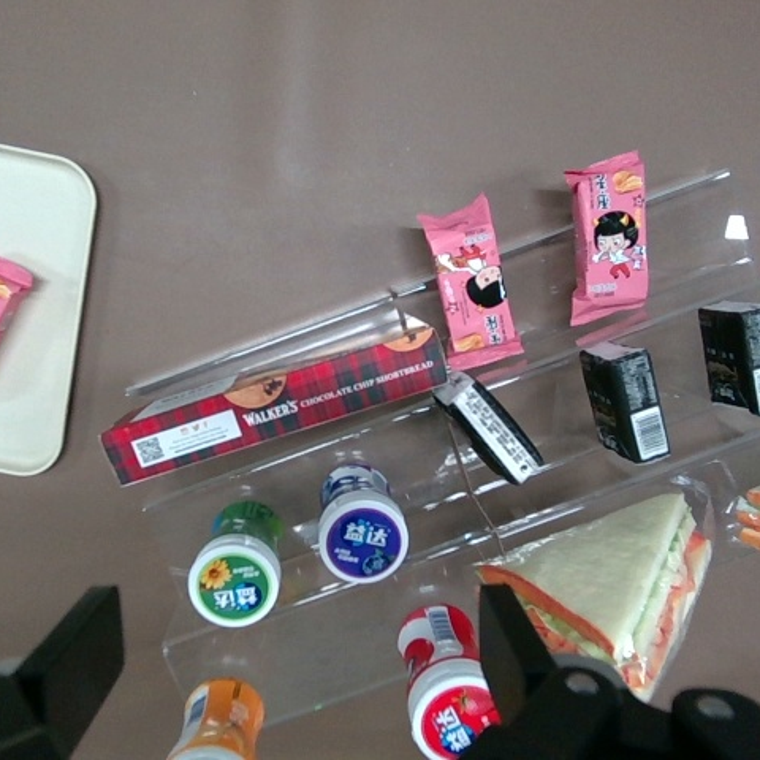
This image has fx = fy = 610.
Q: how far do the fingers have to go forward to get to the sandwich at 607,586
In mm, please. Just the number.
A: 159
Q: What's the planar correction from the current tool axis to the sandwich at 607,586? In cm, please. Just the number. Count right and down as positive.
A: 14.8, 7.7
